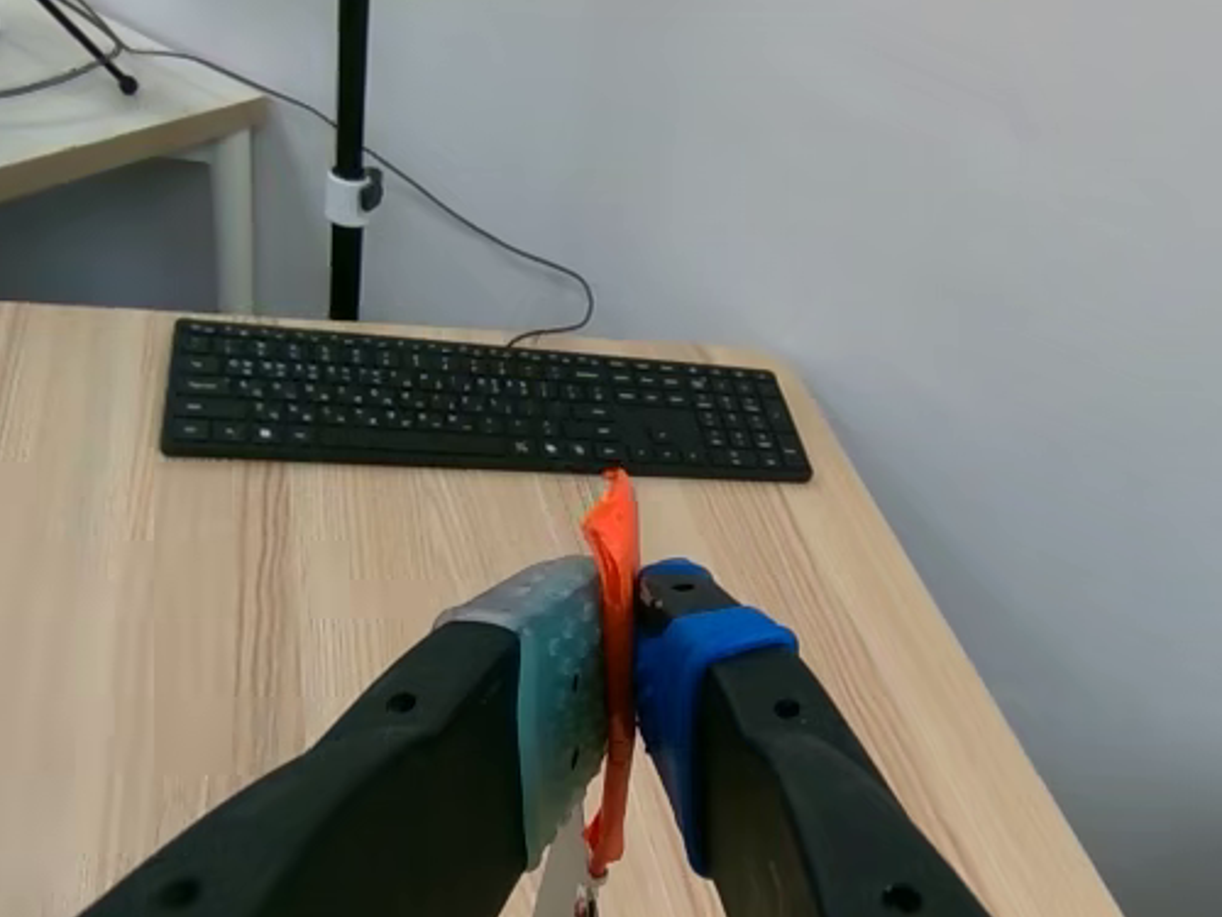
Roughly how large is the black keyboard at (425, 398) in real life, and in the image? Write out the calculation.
Actual span ≈ 40.5 cm
Edges: (169, 388), (789, 414)
Span in pixels = √((789 - 169)² + (414 - 388)²) = 621 px
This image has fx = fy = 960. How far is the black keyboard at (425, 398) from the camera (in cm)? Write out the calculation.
Depth = focal length × actual span / span in pixels = 960 × 40.5 / 621 = 62.6 cm
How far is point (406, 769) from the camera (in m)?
0.079
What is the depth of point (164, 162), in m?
0.823
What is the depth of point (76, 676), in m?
0.431
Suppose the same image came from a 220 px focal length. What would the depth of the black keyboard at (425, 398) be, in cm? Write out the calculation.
Depth = focal length × actual span / span in pixels = 220 × 40.5 / 621 = 14.3 cm
